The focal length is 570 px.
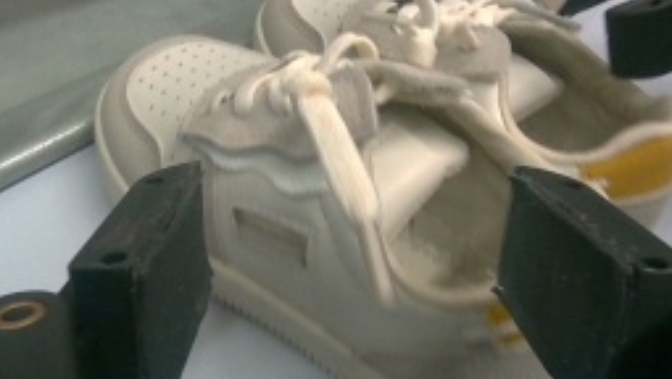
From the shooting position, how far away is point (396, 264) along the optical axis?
0.122 meters

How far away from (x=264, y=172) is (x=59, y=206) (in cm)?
8.5

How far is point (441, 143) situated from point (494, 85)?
0.025 meters

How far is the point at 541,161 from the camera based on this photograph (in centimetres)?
13.0

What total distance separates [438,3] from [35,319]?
0.460 ft

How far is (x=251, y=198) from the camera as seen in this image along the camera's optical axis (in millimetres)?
138

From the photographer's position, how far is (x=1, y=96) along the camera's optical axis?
199 mm

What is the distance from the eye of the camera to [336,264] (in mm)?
130

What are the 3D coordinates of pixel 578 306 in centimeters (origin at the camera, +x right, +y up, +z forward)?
(3.5, -1.7, 8.4)

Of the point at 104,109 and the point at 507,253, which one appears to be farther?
the point at 104,109

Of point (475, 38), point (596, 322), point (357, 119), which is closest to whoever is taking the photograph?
point (596, 322)

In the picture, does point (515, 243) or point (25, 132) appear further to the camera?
point (25, 132)

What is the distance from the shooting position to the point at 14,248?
0.165 metres

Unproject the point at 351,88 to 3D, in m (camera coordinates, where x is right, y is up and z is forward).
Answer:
(0.003, 0.021, 0.121)

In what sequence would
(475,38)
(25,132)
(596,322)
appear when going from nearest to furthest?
(596,322), (475,38), (25,132)

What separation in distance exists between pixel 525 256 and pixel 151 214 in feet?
0.202

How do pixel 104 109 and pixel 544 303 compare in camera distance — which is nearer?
pixel 544 303

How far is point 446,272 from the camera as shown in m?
0.131

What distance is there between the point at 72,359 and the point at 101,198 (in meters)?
0.133

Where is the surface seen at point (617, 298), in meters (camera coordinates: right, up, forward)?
(0.036, -0.014, 0.076)

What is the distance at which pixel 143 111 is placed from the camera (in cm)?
16.8

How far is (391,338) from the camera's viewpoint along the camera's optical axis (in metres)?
0.133

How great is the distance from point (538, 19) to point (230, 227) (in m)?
0.110
